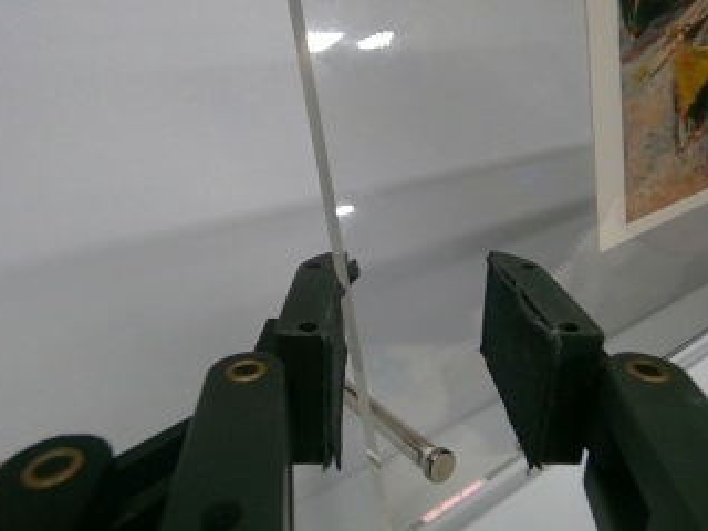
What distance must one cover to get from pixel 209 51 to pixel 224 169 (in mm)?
105

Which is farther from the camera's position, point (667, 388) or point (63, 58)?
point (63, 58)

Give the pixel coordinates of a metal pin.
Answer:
[399,436]

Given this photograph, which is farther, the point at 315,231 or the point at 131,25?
the point at 131,25

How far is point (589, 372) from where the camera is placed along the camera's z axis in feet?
0.242

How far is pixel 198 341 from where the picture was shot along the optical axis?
163 millimetres

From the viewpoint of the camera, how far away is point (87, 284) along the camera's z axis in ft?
0.555

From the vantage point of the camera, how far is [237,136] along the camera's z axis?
0.238 meters

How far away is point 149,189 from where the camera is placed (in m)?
0.204

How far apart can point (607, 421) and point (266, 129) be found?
21.5 cm

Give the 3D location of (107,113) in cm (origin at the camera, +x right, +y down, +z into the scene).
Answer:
(-11.7, -7.2, 22.9)

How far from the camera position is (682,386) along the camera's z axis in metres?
0.067

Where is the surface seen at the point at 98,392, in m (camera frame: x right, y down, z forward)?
(-0.077, 0.038, 0.146)

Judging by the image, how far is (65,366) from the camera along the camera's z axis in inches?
5.87

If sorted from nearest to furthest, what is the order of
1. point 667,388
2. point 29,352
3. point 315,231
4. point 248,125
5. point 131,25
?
point 667,388, point 29,352, point 315,231, point 248,125, point 131,25

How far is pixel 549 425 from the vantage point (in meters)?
0.076

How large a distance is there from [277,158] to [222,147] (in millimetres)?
26

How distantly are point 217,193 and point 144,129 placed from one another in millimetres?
54
